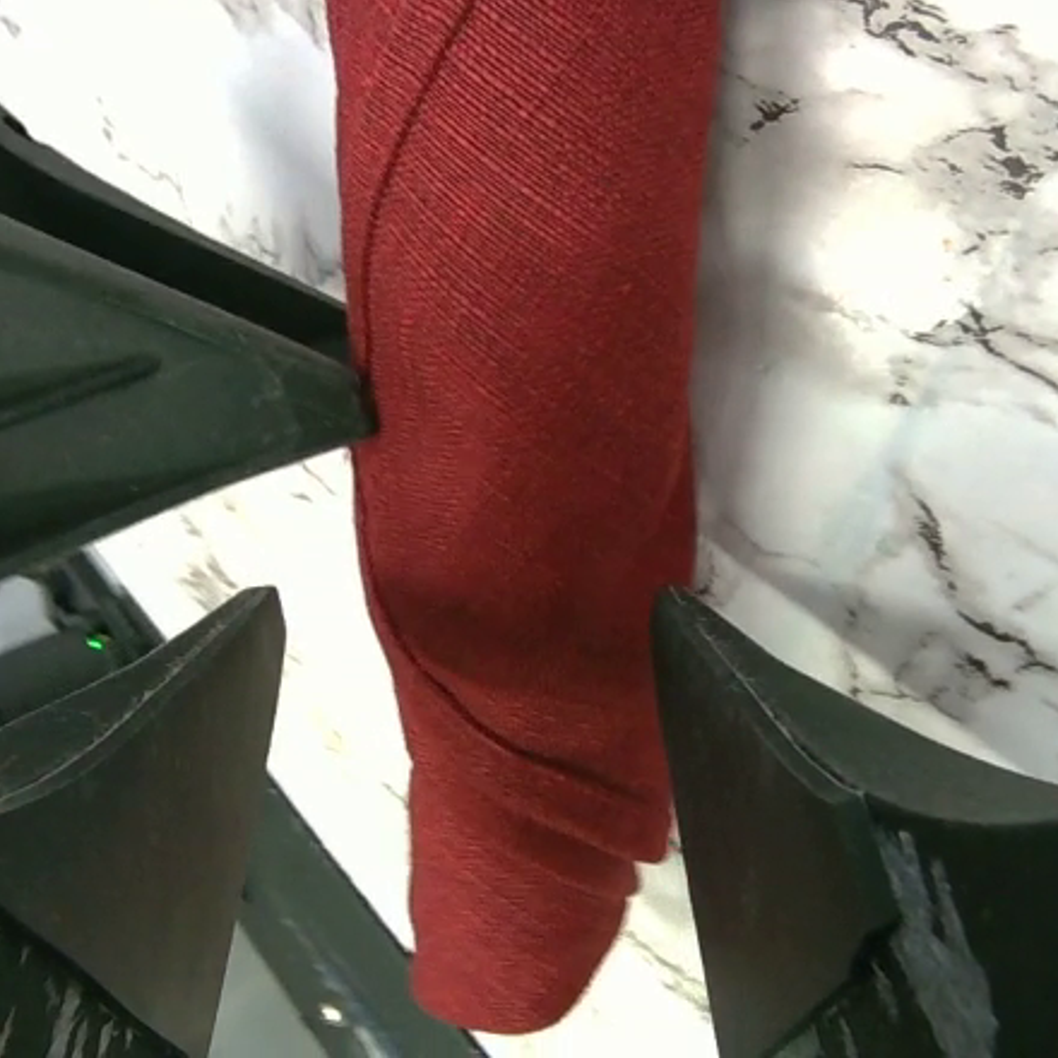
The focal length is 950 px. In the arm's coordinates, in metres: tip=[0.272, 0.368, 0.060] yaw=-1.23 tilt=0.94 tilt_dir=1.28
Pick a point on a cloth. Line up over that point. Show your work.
Cloth: at (530, 49)
Spot straight below the gripper: (463, 610)
Gap right in the picture ≈ 0.009 m
Gap up in the picture ≈ 0.080 m
Picture right, in the arm's axes = (cos(yaw), sin(yaw)) = (cos(-1.23), sin(-1.23)) = (0.334, -0.942)
Picture up, in the arm's axes = (-sin(yaw), cos(yaw)) = (0.942, 0.334)
Move = gap right · picture right + gap up · picture up = 0.009 · (0.334, -0.942) + 0.080 · (0.942, 0.334) = (0.078, 0.018) m
Target = tip + move = (0.272, 0.368) + (0.078, 0.018) = (0.350, 0.386) m
Length of the move = √(0.078² + 0.018²) = 0.080 m
Lined up before the move (within 0.02 m)? 0.080 ≥ 0.02, so no
